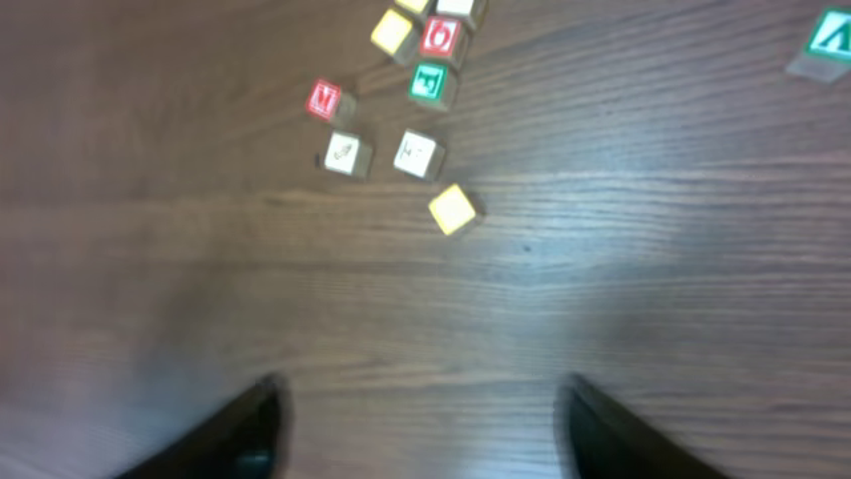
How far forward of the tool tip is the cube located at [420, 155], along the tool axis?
0.282 metres
